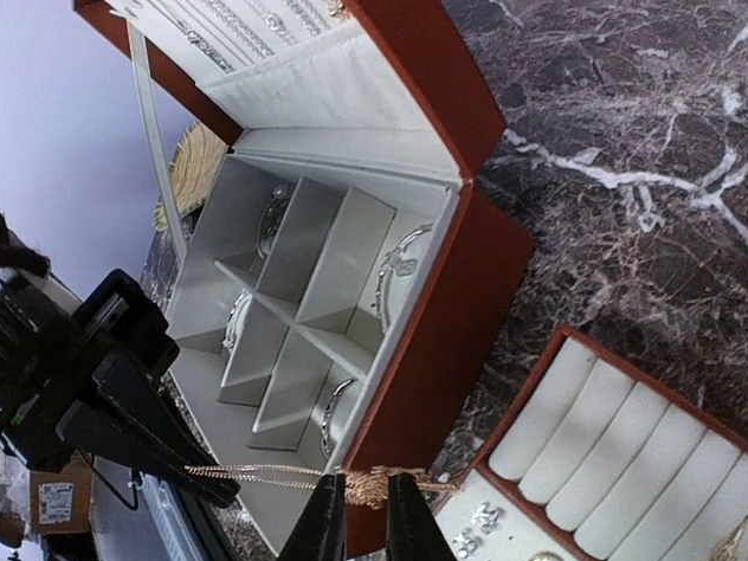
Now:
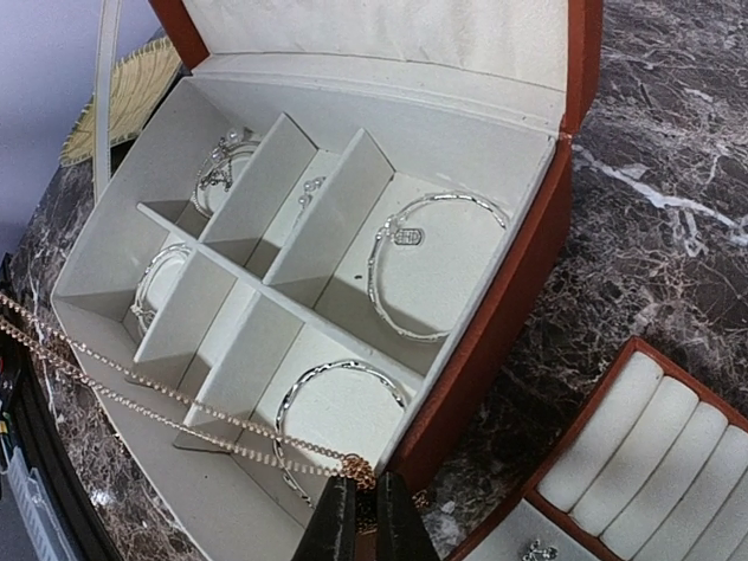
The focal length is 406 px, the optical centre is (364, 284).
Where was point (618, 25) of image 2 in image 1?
[570, 3]
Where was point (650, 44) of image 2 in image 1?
[601, 13]
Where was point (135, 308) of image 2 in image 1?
[226, 342]
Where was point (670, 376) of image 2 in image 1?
[601, 359]
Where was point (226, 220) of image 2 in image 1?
[274, 270]
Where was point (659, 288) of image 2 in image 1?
[613, 269]
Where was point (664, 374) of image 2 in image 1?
[596, 357]
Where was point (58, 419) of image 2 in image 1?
hidden
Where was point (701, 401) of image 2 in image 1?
[634, 381]
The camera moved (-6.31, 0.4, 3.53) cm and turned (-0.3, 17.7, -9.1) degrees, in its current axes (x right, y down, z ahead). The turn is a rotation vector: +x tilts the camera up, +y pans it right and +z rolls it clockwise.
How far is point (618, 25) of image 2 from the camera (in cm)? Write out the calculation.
Same point in image 1: (570, 3)
Lens distortion: too large to triangulate
Depth: about 17.1 cm
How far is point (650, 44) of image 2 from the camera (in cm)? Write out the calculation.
Same point in image 1: (601, 13)
Lens distortion: too large to triangulate
Depth: about 15.9 cm
